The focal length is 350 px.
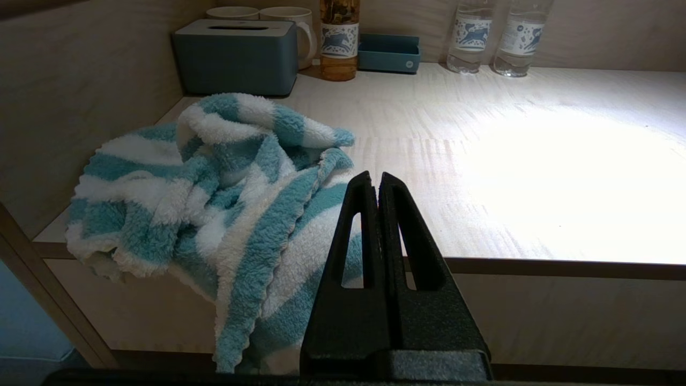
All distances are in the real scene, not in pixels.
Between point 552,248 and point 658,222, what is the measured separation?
132 mm

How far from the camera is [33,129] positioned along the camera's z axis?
0.277 meters

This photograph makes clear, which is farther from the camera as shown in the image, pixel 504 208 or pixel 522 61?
pixel 522 61

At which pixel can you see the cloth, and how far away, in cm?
[214,199], 29.8 cm

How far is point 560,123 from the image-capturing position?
19.80 inches

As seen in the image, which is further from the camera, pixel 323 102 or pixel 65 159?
pixel 323 102

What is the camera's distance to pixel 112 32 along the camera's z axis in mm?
364

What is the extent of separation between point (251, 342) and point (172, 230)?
0.101 metres

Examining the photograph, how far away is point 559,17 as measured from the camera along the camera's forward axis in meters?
0.645

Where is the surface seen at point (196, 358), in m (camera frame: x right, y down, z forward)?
(-0.167, 0.182, 0.392)

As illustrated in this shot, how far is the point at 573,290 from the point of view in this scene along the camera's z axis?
0.306m

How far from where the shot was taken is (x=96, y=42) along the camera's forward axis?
1.121ft

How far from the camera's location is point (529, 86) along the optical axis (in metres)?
0.617

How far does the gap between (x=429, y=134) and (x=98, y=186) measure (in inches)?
14.67

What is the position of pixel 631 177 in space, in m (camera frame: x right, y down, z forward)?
(0.333, -0.024, 0.399)

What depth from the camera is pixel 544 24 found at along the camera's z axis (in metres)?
0.603

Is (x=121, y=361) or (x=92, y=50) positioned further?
(x=121, y=361)

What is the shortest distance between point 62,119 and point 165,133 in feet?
0.292
